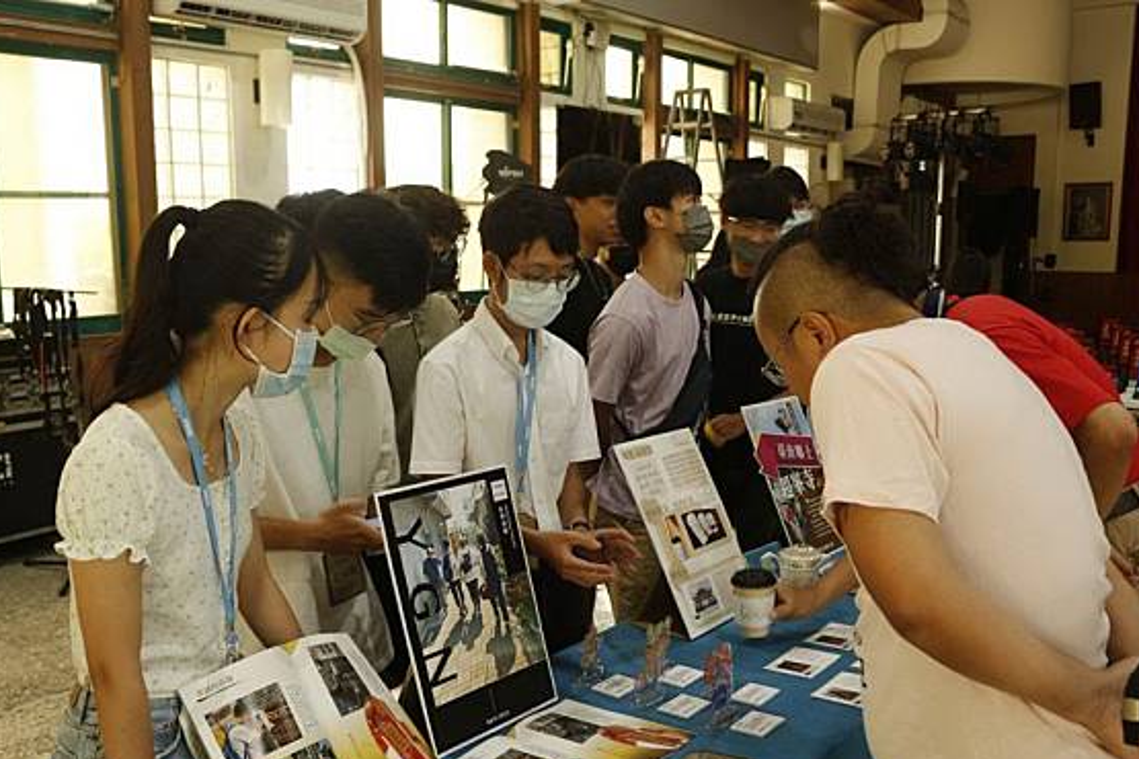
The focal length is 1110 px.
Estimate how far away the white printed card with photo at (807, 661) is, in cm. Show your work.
Edges: (765, 667), (840, 656)
Physical size ≈ 13.5 cm
Apparent size = √((840 - 765)² + (667 - 656)²) = 76 px
Depth = focal length · physical size / apparent size = 1110 · 13.5 / 76 = 197.2 cm
